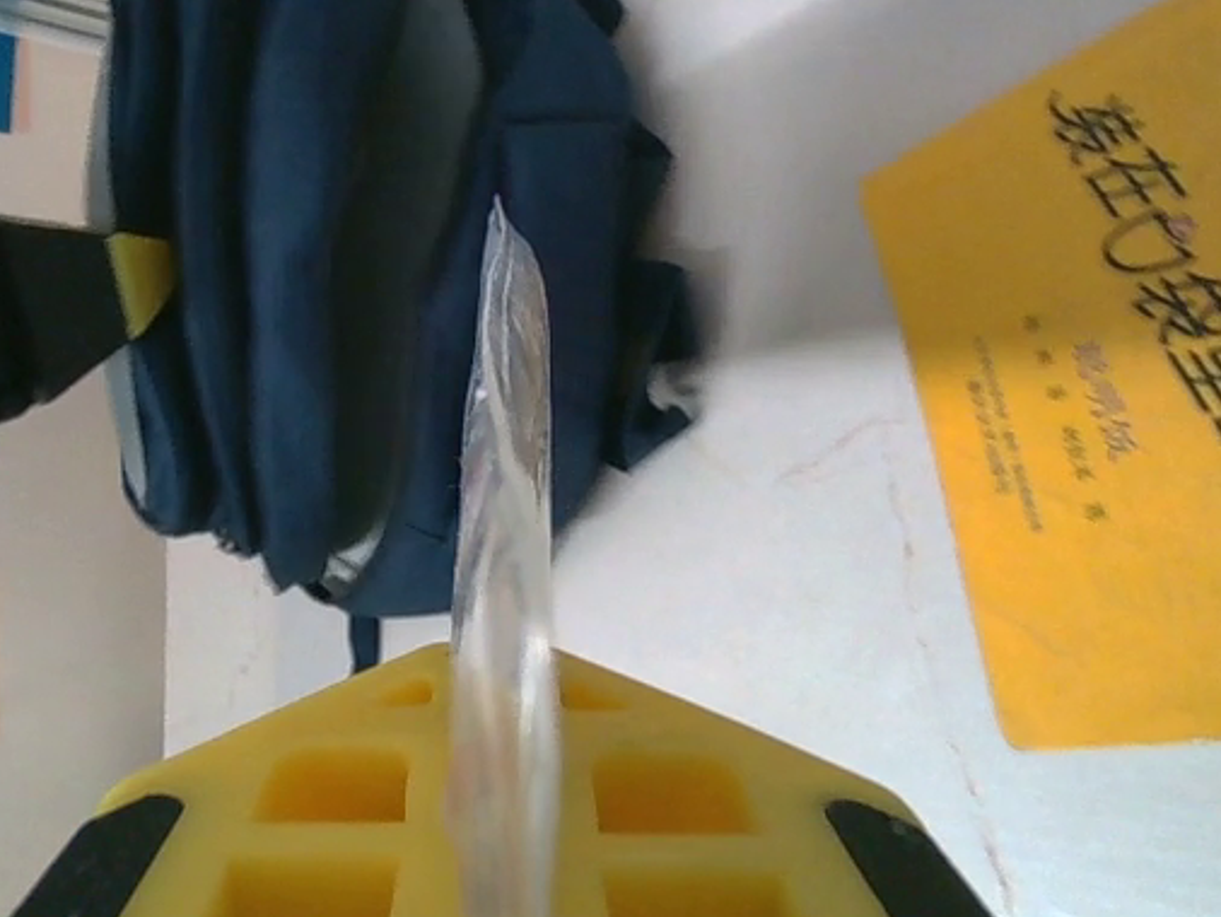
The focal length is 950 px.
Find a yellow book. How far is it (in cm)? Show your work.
Location: (1075, 240)
Edge pixels: (1064, 63), (1064, 746)
Size in the image = 746 - 63 = 683 px
Real size ≈ 14.7 cm
Depth = focal length * real size / size in the image = 950 * 14.7 / 683 = 20.4 cm
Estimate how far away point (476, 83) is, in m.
0.31
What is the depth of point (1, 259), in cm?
28.0
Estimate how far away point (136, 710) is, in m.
0.81
